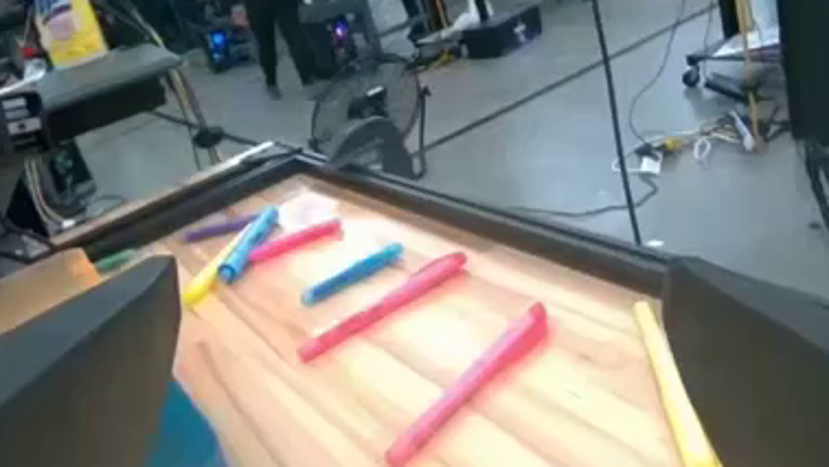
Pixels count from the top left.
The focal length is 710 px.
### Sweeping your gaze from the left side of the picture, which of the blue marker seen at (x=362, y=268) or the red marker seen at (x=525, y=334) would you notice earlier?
the blue marker

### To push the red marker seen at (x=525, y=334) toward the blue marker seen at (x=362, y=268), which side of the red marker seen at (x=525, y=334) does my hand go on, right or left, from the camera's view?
right

